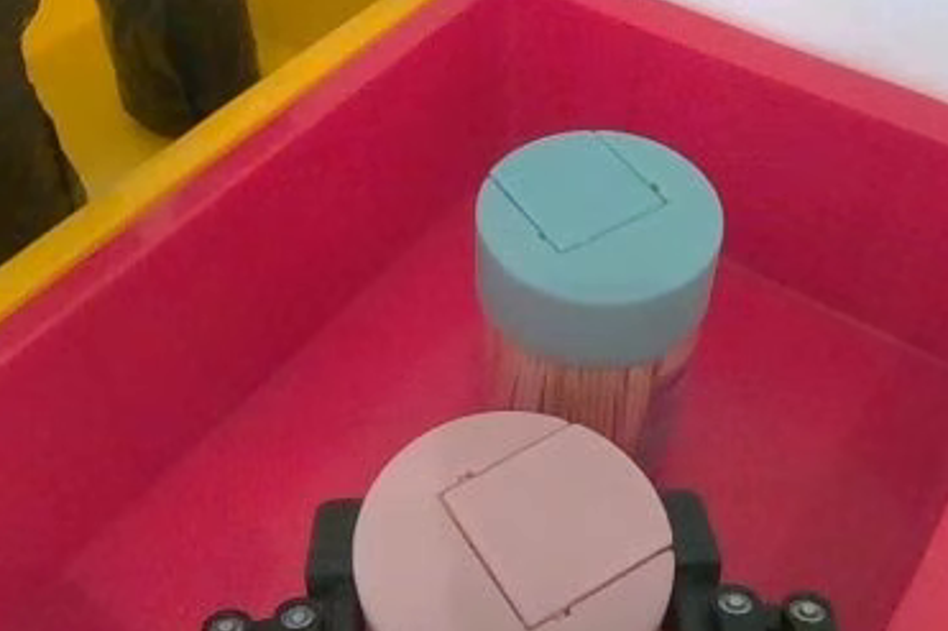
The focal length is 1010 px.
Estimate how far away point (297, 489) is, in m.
0.255
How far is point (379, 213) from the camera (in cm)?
28.5
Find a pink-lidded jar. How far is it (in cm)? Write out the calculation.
Position in the image: (514, 558)
Edge pixels: (353, 559), (673, 559)
Size in the image = 673 - 353 = 320 px
True size ~ 4.7 cm
Depth = focal length * true size / size in the image = 1010 * 4.7 / 320 = 14.8 cm
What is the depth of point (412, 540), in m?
0.147
